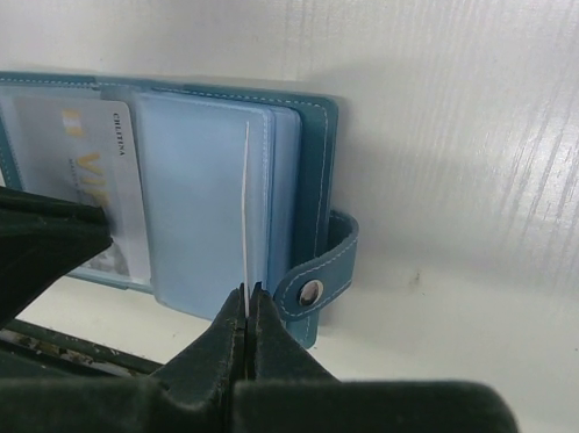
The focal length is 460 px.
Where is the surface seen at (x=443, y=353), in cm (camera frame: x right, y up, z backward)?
(6.5, -5.8, -19.1)

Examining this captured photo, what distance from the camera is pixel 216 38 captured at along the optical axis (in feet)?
0.547

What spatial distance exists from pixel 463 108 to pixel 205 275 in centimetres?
11.7

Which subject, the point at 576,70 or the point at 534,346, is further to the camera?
the point at 534,346

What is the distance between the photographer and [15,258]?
0.555ft

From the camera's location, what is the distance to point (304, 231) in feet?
0.509

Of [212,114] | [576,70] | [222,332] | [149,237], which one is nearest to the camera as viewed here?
[222,332]

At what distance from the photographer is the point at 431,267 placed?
0.582ft

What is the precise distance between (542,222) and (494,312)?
0.040m

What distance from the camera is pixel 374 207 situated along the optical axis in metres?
0.174

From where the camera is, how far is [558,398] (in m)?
0.184

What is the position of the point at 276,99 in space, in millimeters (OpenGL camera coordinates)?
(-5, 42, -166)

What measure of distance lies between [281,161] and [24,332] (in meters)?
0.231

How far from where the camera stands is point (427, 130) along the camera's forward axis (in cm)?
15.8

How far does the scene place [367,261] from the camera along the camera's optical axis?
0.184m

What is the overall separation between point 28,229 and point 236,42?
104 millimetres

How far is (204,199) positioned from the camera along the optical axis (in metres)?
0.177

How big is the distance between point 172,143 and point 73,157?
5.6 cm

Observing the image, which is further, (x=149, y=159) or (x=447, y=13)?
(x=149, y=159)

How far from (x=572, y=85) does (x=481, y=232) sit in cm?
5.4

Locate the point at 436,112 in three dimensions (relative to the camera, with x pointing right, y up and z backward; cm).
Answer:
(4.9, 3.5, -15.5)

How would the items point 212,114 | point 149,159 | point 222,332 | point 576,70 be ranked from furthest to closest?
1. point 149,159
2. point 212,114
3. point 576,70
4. point 222,332

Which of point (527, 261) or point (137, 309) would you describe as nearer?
point (527, 261)
